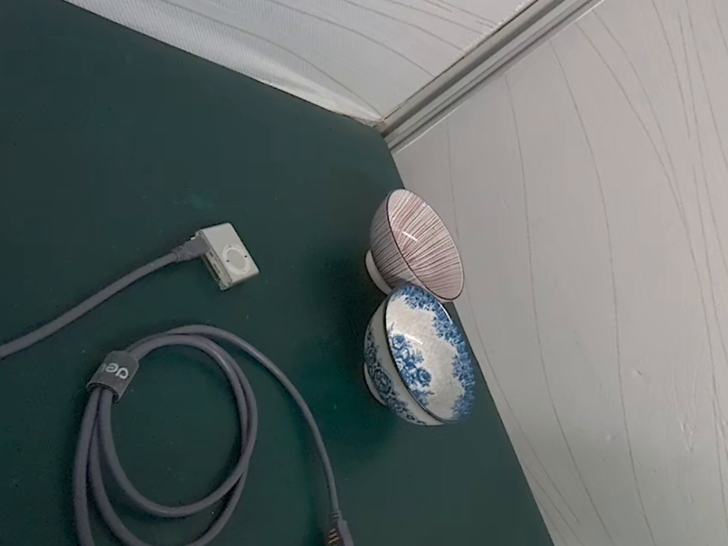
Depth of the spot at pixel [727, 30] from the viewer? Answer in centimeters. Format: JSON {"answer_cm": 55.7}
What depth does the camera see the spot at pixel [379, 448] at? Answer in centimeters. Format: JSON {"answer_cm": 48.0}
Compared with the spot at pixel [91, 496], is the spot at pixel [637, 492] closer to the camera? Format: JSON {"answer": false}
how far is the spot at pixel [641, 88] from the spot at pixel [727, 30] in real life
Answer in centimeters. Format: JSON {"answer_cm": 10.3}
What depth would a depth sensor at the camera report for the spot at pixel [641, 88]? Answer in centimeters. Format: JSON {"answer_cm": 61.1}
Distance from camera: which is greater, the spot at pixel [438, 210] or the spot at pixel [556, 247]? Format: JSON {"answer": "spot at pixel [438, 210]"}
